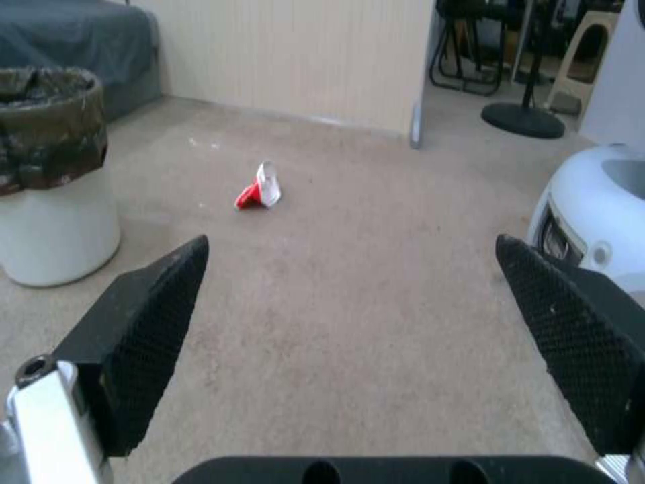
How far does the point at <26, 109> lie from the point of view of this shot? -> 0.48 m
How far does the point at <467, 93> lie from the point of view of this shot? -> 2.24 m
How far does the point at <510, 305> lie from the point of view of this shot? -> 0.67 m
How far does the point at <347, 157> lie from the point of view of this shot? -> 1.21 m
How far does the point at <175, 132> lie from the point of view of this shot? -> 1.27 m
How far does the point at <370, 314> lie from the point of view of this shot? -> 0.62 m
